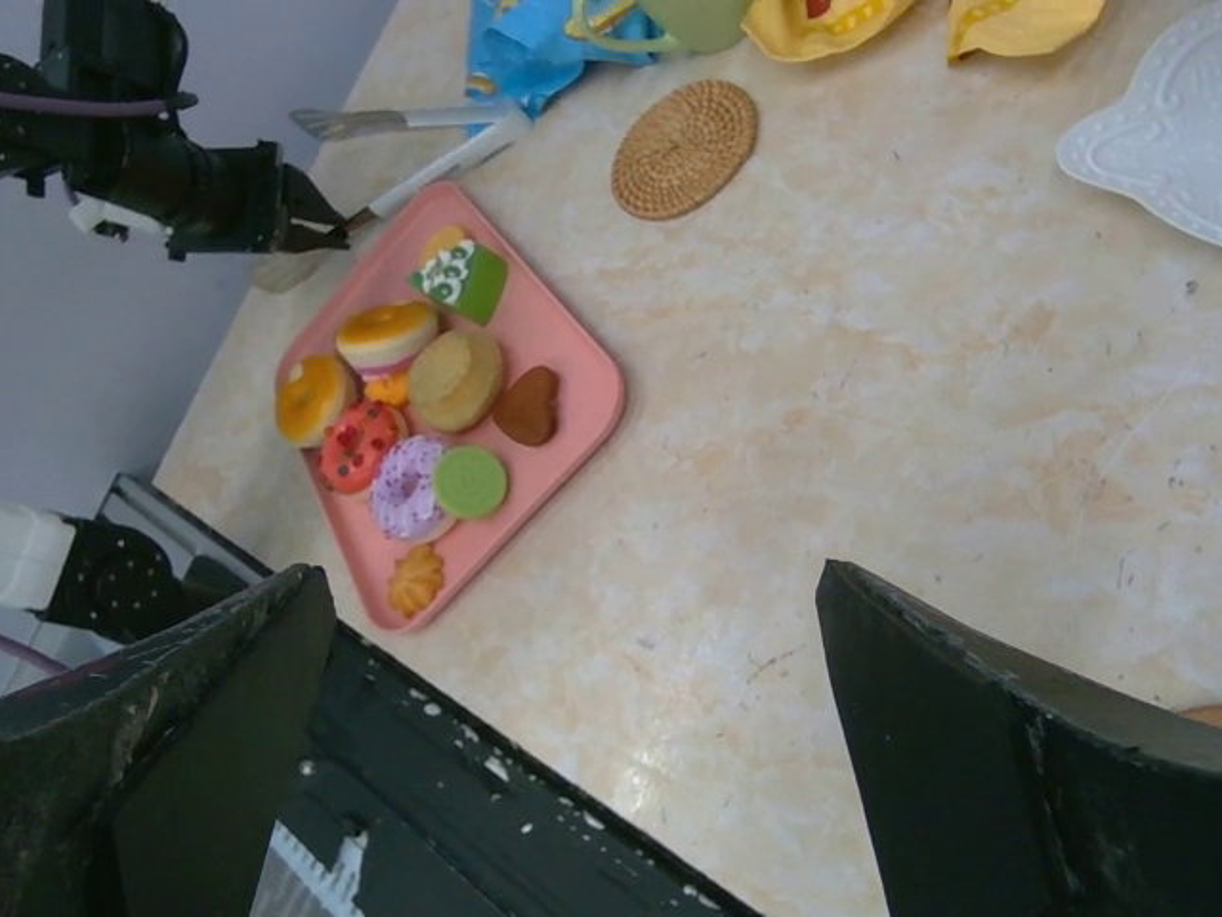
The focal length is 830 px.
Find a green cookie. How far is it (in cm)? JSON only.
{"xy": [472, 478], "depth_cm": 48.6}
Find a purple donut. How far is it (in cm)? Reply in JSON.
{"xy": [411, 516], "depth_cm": 49.1}
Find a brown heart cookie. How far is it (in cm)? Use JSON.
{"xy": [524, 409], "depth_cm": 49.8}
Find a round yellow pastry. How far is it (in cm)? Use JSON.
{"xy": [316, 396], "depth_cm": 58.7}
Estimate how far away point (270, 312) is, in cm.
74.3
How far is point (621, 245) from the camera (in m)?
0.518
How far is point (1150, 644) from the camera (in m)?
0.296
